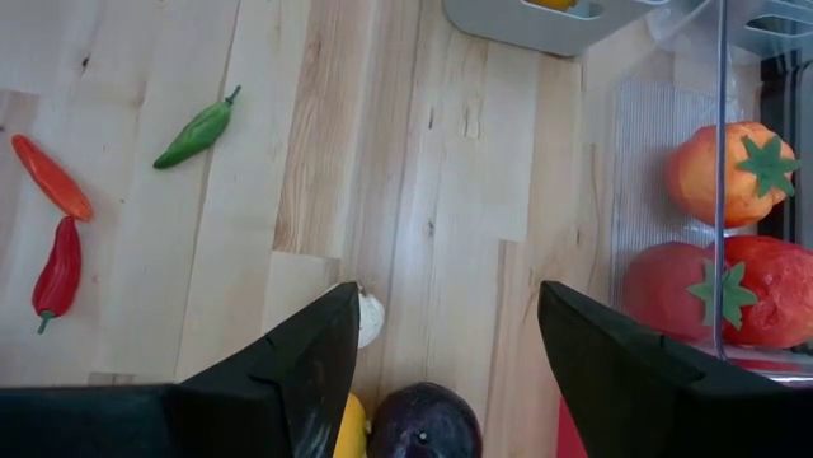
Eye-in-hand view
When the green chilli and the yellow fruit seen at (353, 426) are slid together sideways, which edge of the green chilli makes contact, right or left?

right

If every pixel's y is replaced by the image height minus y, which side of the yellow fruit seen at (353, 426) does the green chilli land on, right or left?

left

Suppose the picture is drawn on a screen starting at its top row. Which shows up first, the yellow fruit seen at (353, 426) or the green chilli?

the green chilli

